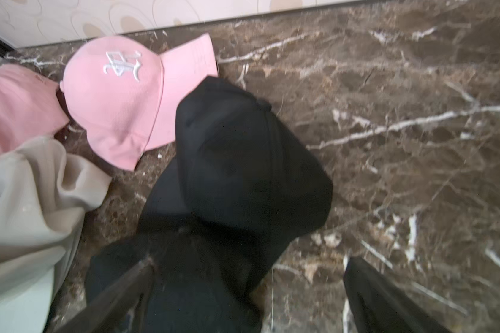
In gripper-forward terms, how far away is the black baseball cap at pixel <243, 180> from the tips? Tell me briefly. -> Approximately 73 millimetres.
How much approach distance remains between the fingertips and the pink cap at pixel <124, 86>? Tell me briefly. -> Still 199 millimetres.
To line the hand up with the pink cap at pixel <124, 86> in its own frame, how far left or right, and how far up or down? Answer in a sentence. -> It's 163 millimetres left and 48 millimetres up in the gripper's frame.
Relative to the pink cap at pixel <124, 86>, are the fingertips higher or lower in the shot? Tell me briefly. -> The fingertips are lower in the shot.
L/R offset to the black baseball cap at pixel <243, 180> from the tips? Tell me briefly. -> Just about 8 millimetres left.
